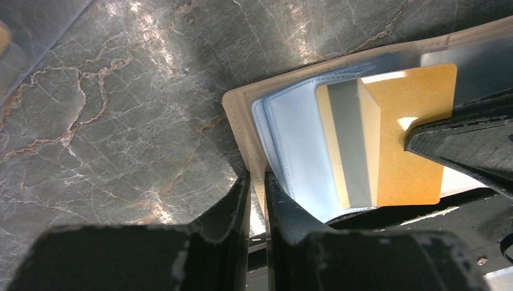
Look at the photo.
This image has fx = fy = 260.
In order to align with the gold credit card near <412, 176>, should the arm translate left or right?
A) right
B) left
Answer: A
